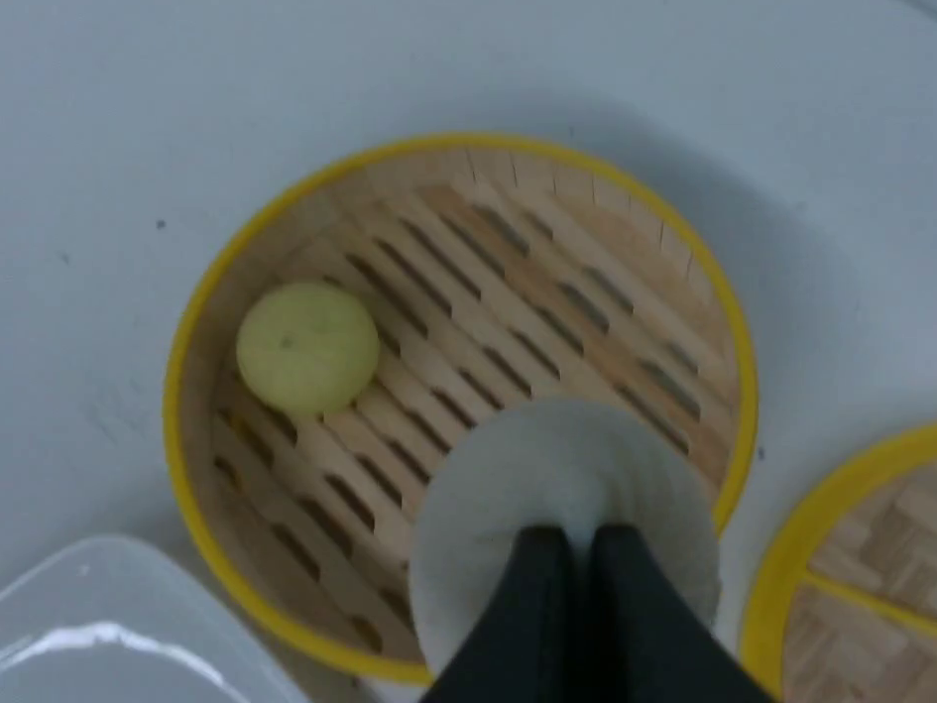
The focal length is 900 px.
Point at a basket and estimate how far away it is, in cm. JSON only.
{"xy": [535, 278], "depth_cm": 39.0}
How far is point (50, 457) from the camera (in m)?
0.404
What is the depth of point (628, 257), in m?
0.380
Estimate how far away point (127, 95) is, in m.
0.464
